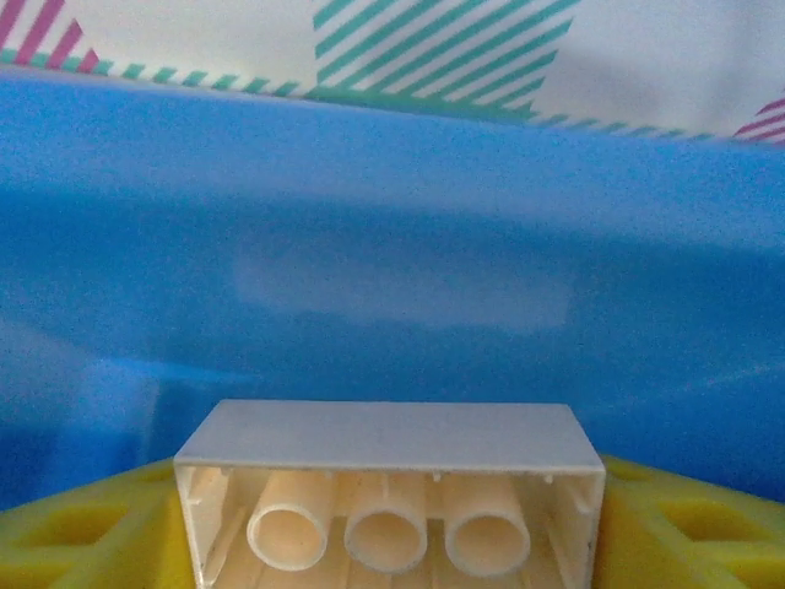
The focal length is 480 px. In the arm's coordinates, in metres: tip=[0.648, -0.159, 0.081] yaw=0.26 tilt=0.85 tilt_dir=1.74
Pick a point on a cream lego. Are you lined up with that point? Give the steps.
Cream lego: at (388, 432)
Going straight down, the gripper lands at: (389, 478)
Gap right in the picture: about -0.002 m
Gap up in the picture: about 0.008 m
Picture right, in the arm's axes = (cos(yaw), sin(yaw)) = (cos(0.26), sin(0.26)) = (0.966, 0.257)
Picture up, in the arm's axes = (-sin(yaw), cos(yaw)) = (-0.257, 0.966)
Move = gap right * picture right + gap up * picture up = -0.002 * (0.966, 0.257) + 0.008 * (-0.257, 0.966) = (-0.004, 0.007) m
Goal = tip + move = (0.648, -0.159) + (-0.004, 0.007) = (0.644, -0.152) m
Distance to move = sqrt((-0.004)^2 + 0.007^2) = 0.008 m
Lined up (within 0.02 m)? 0.008 < 0.02, so yes
